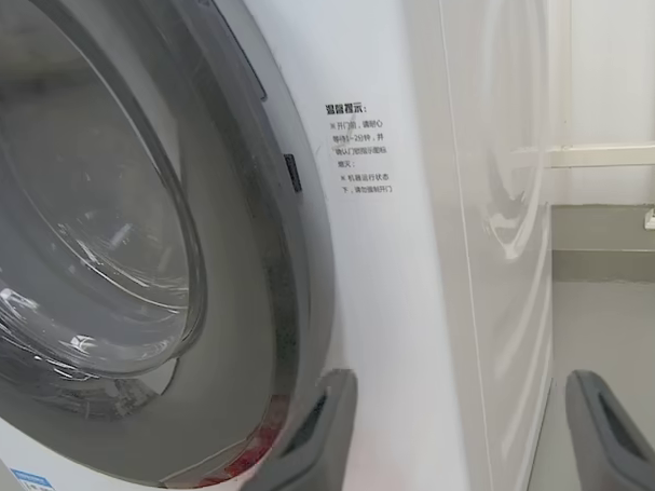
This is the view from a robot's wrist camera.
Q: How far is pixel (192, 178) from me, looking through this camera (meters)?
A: 0.300 m.
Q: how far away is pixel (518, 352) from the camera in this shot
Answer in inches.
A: Maybe 19.6 in.
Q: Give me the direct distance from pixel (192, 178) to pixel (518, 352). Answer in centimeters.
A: approx 35.2 cm
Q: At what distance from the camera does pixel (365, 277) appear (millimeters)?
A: That's 322 mm.
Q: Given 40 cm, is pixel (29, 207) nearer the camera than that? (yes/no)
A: no
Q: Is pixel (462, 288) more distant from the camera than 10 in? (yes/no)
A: yes
